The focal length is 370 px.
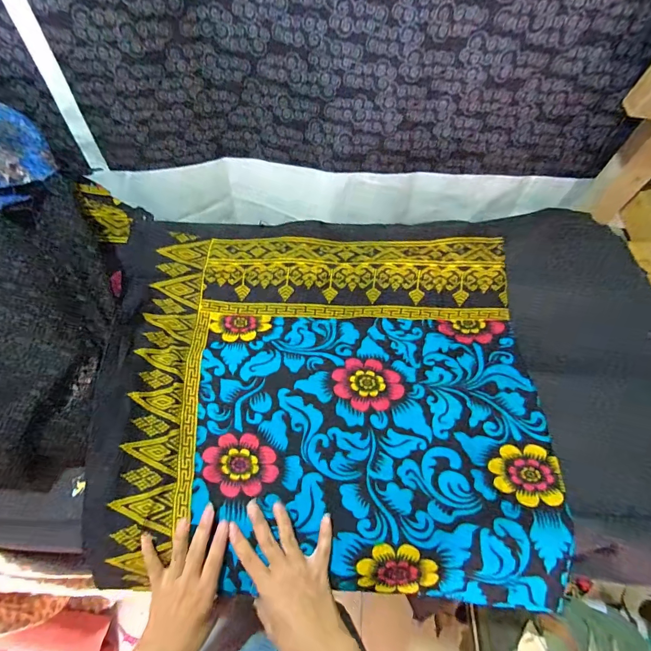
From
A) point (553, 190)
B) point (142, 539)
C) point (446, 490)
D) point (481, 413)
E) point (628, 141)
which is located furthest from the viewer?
point (553, 190)

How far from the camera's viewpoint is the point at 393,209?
81.5 cm

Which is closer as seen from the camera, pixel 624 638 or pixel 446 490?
pixel 446 490

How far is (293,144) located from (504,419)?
0.567 metres

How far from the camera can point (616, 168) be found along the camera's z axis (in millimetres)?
691

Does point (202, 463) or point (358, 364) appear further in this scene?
point (358, 364)

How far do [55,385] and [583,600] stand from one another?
81.9 cm

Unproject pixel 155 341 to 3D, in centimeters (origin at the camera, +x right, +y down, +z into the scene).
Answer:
(-22.9, 2.5, 48.0)

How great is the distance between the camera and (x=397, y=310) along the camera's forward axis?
1.855ft

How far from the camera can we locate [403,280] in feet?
1.865

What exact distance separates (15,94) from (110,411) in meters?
0.517

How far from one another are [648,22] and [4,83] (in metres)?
0.890

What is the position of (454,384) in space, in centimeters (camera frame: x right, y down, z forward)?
(16.3, 8.2, 48.9)

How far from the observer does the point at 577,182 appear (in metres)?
0.788

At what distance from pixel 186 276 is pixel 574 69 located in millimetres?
644

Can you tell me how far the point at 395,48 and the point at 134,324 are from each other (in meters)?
0.527

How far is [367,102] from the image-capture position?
2.103 feet

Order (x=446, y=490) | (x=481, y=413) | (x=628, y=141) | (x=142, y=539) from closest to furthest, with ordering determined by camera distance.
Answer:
(x=142, y=539) < (x=446, y=490) < (x=481, y=413) < (x=628, y=141)

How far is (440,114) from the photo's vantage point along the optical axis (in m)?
0.663

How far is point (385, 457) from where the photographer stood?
0.438m

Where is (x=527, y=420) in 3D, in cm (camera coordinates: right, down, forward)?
(24.4, 12.2, 46.5)

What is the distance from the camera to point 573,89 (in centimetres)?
64.8

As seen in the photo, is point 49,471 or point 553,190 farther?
point 553,190
